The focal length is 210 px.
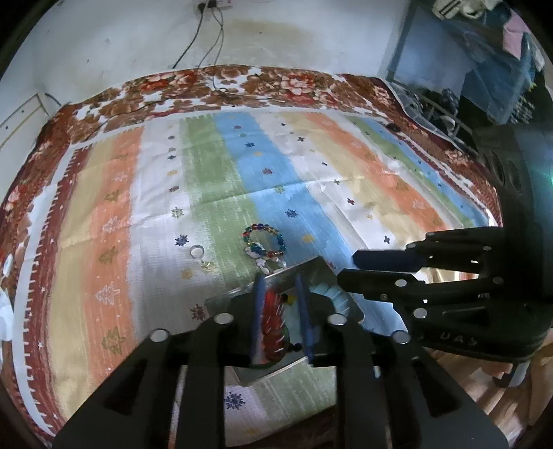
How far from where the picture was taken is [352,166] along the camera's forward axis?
0.509 metres

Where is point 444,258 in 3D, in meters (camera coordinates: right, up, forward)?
(0.123, -0.022, 0.123)

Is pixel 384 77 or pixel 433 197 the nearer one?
pixel 433 197

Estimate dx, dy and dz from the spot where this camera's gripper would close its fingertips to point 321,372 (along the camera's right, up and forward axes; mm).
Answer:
(50, -141, 83)

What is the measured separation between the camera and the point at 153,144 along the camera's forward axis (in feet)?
1.474

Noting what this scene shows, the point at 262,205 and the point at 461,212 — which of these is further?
the point at 461,212

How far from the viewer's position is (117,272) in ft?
0.791

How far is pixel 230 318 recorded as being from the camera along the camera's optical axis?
77mm

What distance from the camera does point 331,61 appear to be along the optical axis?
948mm

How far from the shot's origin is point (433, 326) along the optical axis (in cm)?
6.7

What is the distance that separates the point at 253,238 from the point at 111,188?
1.079 feet

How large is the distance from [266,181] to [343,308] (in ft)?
0.937

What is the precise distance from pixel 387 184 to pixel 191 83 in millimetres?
896

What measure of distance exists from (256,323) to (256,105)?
0.790 m

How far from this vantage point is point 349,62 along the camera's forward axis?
97.6cm

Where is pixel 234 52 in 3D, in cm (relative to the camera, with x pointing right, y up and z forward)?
(-22.5, 87.2, 77.0)

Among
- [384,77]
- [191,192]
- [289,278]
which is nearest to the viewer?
[289,278]

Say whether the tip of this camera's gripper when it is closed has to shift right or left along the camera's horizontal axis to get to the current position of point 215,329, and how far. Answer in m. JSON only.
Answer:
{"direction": "left", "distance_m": 0.024}

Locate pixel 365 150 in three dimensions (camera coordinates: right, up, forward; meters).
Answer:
(0.267, 0.243, 0.594)

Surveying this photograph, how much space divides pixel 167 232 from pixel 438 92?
7.036 ft

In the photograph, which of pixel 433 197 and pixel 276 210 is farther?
pixel 433 197

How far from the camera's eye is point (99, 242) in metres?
0.262

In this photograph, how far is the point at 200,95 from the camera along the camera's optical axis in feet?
2.257

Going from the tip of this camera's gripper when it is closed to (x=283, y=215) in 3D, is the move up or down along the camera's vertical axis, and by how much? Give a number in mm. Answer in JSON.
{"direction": "up", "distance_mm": 56}

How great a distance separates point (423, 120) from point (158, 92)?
4.751ft

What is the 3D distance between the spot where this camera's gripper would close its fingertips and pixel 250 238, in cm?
20.2

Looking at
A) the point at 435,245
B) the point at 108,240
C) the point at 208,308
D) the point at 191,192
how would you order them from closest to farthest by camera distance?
the point at 435,245 < the point at 208,308 < the point at 108,240 < the point at 191,192
